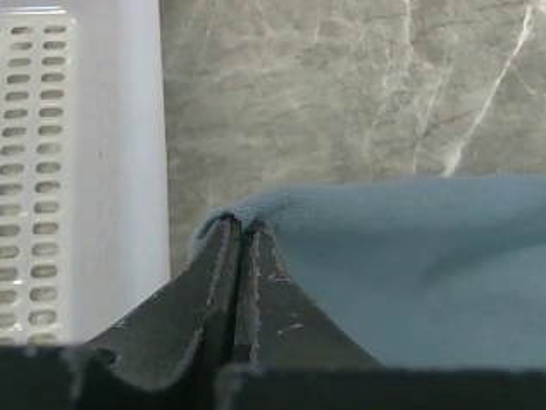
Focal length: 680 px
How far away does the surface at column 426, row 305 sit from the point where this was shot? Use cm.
~27.5 centimeters.
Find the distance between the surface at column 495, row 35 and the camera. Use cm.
~35.3 centimeters.
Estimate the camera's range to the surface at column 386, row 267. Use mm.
~271 millimeters.
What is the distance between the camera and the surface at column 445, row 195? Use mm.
~271 millimeters.
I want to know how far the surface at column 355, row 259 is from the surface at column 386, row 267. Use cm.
~1.3 centimeters.
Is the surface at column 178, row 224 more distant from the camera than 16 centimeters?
Yes.
